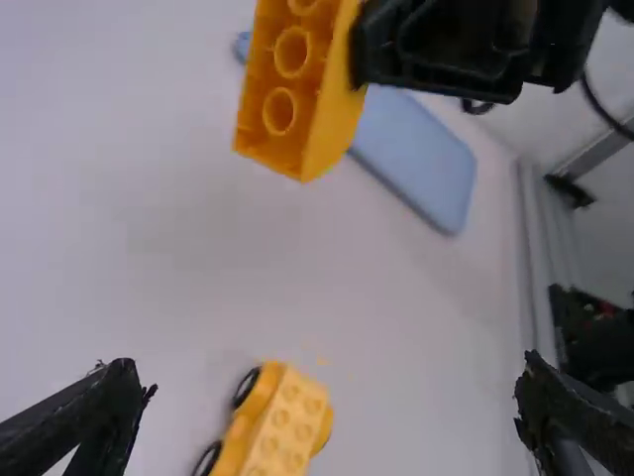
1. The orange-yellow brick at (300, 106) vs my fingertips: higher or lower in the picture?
Higher
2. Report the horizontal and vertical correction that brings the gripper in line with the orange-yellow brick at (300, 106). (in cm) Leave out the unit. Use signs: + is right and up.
(-0.7, +5.9)
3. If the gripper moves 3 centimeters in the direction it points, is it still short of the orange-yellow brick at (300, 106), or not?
Yes
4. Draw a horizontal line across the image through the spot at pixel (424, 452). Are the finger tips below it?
No
